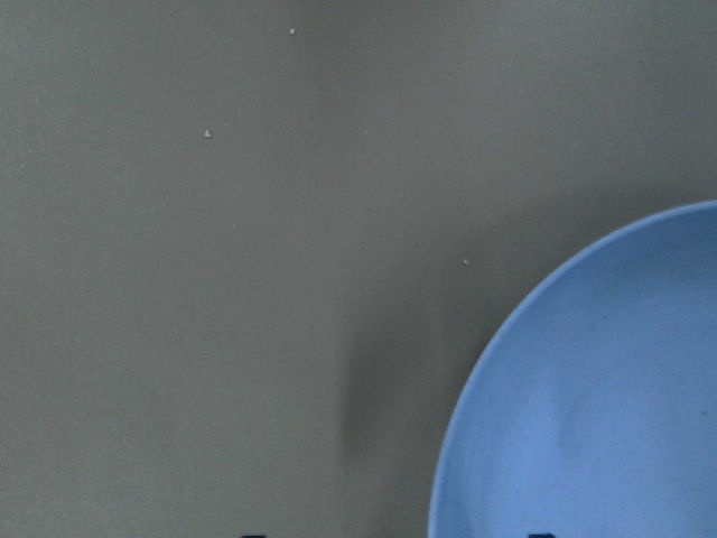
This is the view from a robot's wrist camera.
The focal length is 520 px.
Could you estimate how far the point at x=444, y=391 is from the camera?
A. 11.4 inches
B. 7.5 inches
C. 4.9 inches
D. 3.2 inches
B.
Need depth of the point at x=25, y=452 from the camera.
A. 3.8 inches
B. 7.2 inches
B.
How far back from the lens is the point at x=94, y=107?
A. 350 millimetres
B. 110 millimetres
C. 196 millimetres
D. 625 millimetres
C.
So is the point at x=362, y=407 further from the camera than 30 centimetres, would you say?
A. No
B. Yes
A.
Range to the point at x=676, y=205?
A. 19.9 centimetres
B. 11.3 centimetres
A.
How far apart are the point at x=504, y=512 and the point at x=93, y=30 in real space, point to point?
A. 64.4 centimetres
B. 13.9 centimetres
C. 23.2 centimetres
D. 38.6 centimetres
C.
